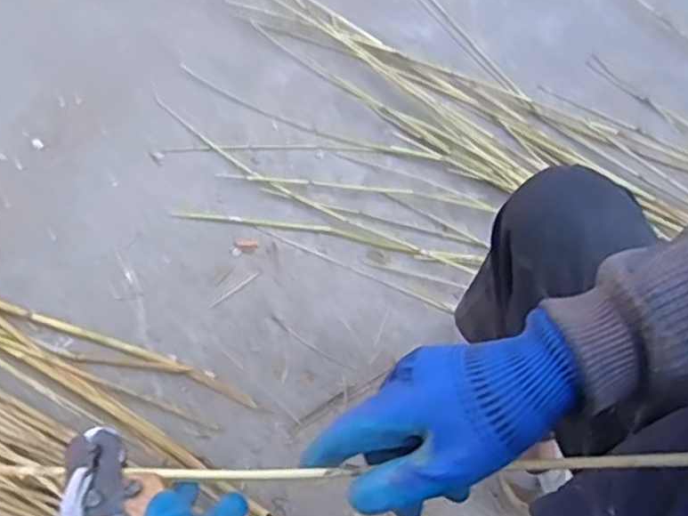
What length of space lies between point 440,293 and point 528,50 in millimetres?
448

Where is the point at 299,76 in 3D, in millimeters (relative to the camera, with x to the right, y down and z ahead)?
(-72, -297, 1193)

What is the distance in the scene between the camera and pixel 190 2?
1.278 meters

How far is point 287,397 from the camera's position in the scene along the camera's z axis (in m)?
0.980

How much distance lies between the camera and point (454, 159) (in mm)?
1080

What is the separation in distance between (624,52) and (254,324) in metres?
0.736

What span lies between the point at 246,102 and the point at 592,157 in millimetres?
556

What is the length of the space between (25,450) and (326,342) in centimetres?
42.1

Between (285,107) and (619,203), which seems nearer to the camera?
(619,203)

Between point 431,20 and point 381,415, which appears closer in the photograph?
point 381,415

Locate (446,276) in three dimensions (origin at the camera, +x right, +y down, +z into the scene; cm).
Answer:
(14.9, 2.7, 101.7)

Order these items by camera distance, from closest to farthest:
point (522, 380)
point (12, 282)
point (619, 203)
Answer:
point (522, 380) < point (619, 203) < point (12, 282)

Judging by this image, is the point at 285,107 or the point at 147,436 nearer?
the point at 147,436

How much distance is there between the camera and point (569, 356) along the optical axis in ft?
1.133

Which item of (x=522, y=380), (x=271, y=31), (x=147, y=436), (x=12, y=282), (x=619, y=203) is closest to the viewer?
(x=522, y=380)

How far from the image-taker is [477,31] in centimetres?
119.0

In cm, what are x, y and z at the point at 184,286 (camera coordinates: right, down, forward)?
(-23.6, 4.3, 106.5)

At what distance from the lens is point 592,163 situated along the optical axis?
41.64 inches

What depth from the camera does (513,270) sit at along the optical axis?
0.569 meters

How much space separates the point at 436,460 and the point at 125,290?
31.65 inches

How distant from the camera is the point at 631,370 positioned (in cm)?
34.2

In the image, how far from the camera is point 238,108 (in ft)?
3.868

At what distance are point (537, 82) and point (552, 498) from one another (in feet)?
2.730
